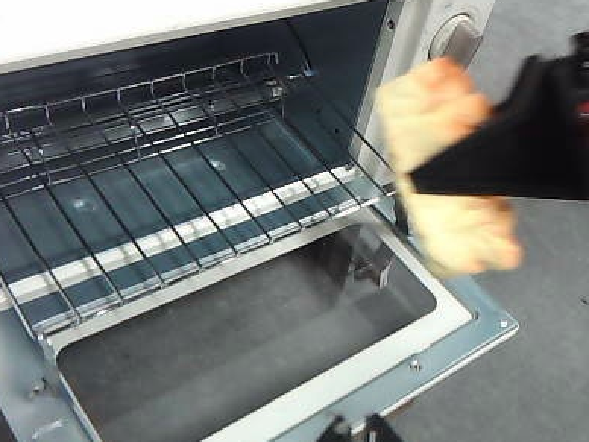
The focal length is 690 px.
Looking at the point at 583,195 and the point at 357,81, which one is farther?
the point at 357,81

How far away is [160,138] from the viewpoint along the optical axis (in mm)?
495

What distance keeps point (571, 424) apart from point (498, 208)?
207 mm

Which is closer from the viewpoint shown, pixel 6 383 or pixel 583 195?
pixel 583 195

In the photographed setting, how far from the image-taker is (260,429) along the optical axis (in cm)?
36.3

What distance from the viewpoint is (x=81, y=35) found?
0.965 ft

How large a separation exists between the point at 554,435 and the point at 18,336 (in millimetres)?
332

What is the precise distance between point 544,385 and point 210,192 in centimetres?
26.5

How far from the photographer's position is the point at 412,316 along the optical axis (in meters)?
0.485

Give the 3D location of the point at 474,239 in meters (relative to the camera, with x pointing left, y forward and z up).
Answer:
(-0.086, 0.324, -0.009)

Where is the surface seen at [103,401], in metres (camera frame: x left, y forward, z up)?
(0.109, 0.404, -0.105)

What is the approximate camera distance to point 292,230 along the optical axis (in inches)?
18.56

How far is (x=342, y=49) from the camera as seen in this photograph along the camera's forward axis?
0.458 metres

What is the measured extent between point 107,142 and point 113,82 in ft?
0.154

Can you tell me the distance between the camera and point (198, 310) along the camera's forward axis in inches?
18.14

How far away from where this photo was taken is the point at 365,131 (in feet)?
1.568

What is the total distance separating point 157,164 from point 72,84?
76mm

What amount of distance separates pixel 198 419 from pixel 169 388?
0.027 m

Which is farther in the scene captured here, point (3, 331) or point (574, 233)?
point (574, 233)

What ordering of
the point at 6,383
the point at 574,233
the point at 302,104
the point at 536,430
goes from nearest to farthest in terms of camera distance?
the point at 6,383, the point at 536,430, the point at 302,104, the point at 574,233

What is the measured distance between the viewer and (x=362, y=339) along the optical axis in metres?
0.464

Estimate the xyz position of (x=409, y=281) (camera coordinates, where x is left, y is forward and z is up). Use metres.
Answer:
(-0.086, 0.508, -0.045)

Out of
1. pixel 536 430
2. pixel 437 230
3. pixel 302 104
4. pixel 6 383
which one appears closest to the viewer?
pixel 437 230
